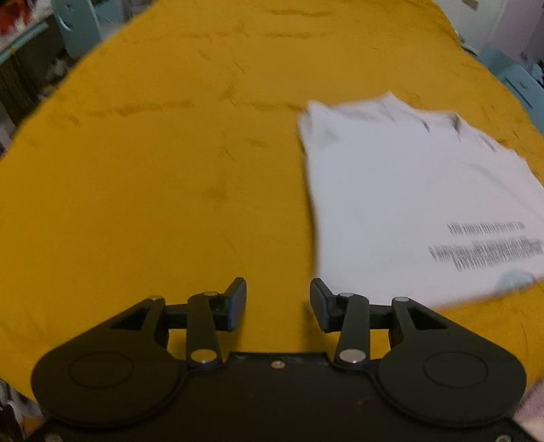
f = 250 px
How much distance separates the camera from the surface at (175, 380) in centimetres? No need to be exact.
5

What depth would a depth sensor at the camera report for the mustard-yellow quilt located at (152, 163) in centimetres? No need to be exact.
30

How far apart, point to point, are the white T-shirt located at (407, 189) and the mustard-yellow quilt located at (152, 163) in centimetres? No need to be exact.
34

Estimate the distance from the camera to the white T-shirt located at (407, 189). Measure in centimetres. No need to be exact.
31

How far does the camera sit from the surface at (163, 215) in centimetres? No need to be exact.
26

How distant is the surface at (292, 273) from the surface at (220, 208) in centimetres? No need to be exact.
10

